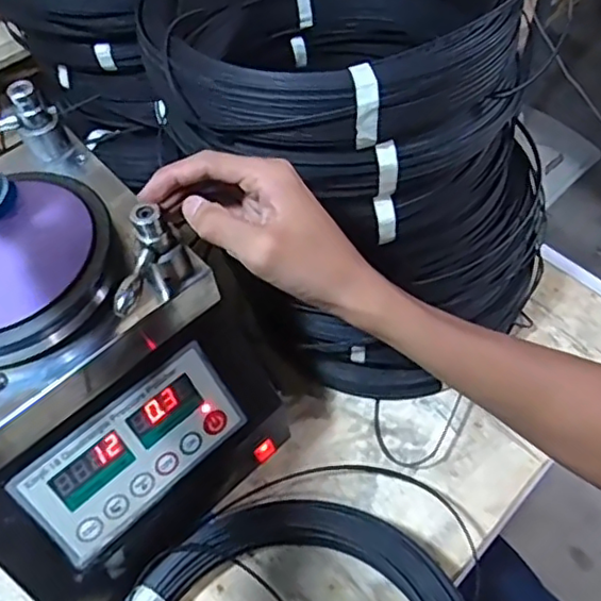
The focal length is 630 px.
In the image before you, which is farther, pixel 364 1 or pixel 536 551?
pixel 536 551

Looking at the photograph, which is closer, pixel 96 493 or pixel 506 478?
pixel 96 493

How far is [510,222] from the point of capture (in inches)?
22.80

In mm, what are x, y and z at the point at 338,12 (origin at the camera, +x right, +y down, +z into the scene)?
(39, -296, 619)

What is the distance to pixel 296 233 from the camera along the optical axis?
1.206ft

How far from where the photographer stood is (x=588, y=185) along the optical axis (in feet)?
6.08

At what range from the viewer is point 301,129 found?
420mm

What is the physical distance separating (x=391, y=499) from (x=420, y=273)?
0.729 ft

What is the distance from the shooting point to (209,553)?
55.3 cm

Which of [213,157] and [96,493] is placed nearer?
[213,157]

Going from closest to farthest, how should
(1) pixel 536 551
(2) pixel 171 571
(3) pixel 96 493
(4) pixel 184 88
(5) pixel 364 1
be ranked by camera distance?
(4) pixel 184 88
(3) pixel 96 493
(2) pixel 171 571
(5) pixel 364 1
(1) pixel 536 551

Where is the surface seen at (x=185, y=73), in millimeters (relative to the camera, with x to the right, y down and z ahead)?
(-80, -158, 427)

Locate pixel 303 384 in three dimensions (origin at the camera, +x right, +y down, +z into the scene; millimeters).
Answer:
(4, 83, 667)

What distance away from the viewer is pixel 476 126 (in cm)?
46.9

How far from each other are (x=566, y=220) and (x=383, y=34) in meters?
1.22

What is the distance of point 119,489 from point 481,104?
15.27 inches

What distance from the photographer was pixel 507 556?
0.69 metres

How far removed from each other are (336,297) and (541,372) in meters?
0.14

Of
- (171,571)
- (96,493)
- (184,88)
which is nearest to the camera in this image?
(184,88)

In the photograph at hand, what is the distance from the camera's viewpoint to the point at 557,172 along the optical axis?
1.81 meters

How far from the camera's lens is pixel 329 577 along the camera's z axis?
57.9 cm

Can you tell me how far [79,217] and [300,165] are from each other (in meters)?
0.16

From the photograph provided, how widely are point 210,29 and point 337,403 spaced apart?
15.02 inches
